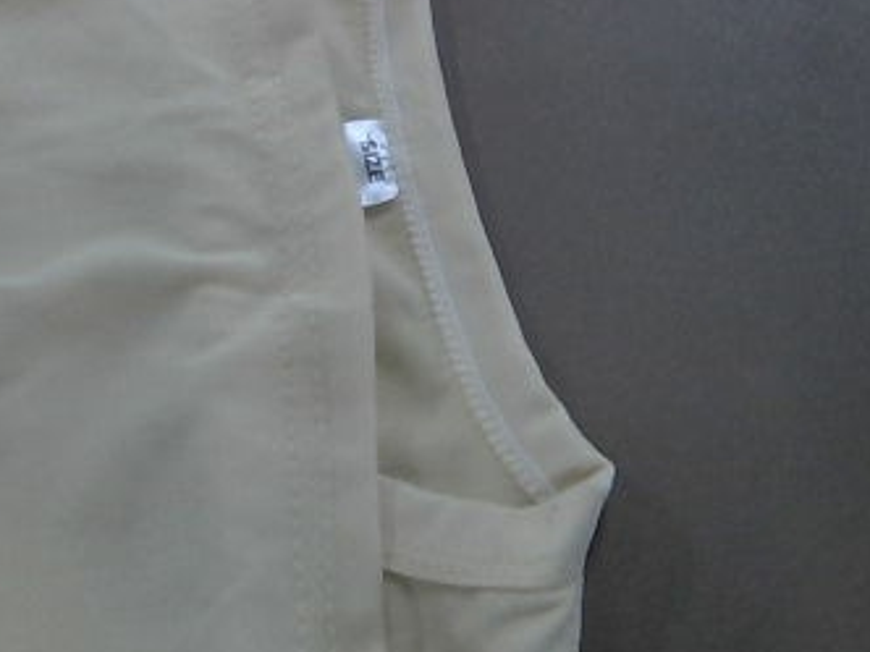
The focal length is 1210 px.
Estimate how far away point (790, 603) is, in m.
0.23
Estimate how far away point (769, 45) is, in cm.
26.9
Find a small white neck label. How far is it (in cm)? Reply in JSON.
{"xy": [362, 134], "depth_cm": 27.0}
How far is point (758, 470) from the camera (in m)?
0.24
